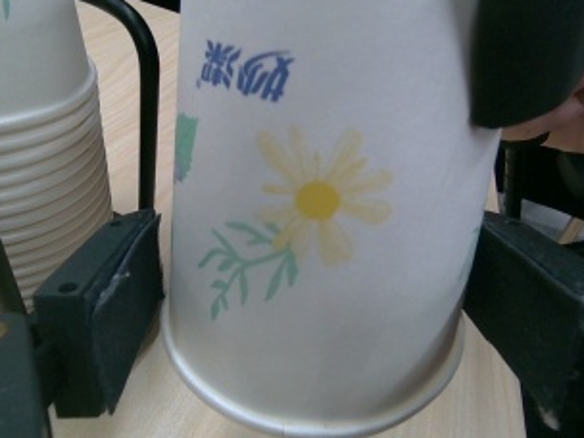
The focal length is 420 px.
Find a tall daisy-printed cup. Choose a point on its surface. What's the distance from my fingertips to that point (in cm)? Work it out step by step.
Where the fingertips would meet: at (302, 235), depth ≈ 11.4 cm
Tall daisy-printed cup: at (337, 156), depth ≈ 5.5 cm
Forward = object depth - fingertip depth = 5.5 - 11.4 = -5.9 cm
Right of the fingertips ≈ 0.0 cm
Down from the fingertips ≈ -1.4 cm
Distance = √(forward² + right² + down²) = √((-5.9)² + 0.0² + (-1.4)²) = 6.1 cm
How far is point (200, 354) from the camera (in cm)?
7.6
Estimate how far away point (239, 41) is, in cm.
5.3
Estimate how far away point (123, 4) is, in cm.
13.6
